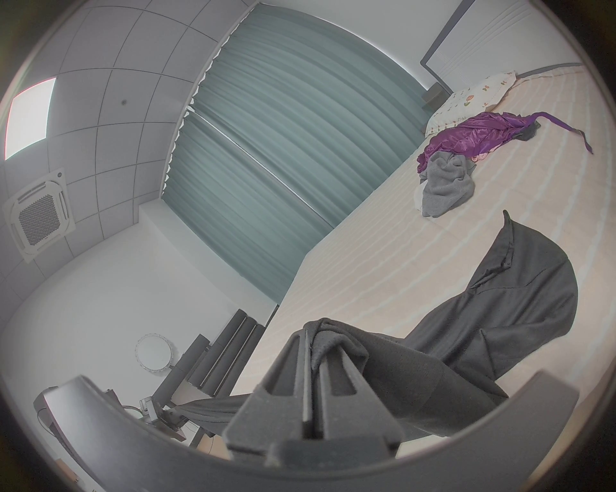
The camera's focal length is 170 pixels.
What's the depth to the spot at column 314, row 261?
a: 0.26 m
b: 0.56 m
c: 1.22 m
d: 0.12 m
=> c
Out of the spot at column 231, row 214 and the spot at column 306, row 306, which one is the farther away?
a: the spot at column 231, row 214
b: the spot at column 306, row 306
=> a
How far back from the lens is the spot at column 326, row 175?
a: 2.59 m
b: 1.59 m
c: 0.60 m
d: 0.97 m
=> b
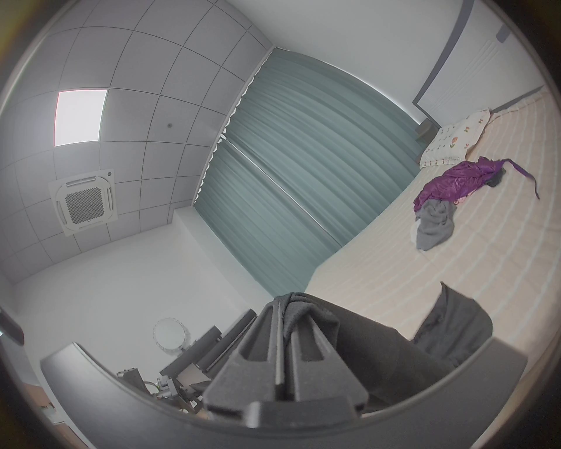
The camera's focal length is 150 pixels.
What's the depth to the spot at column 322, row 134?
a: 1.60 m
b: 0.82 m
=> a
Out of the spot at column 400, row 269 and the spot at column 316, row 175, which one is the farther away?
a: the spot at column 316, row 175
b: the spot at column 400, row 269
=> a
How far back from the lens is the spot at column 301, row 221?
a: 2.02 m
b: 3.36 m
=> a
